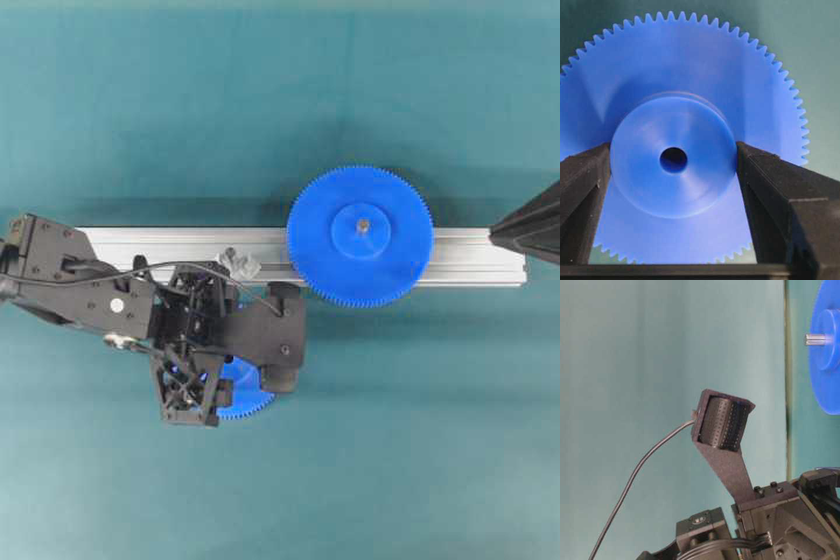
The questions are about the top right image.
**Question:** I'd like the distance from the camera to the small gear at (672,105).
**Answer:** Its depth is about 14.6 centimetres.

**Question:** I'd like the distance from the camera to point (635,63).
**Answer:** Its depth is about 15.1 centimetres.

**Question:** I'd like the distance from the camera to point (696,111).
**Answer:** Its depth is about 14.7 centimetres.

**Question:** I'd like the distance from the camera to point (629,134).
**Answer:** Its depth is about 14.8 centimetres.

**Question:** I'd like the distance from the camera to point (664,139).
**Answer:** Its depth is about 15.0 centimetres.

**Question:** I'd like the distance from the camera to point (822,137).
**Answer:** Its depth is about 18.6 centimetres.

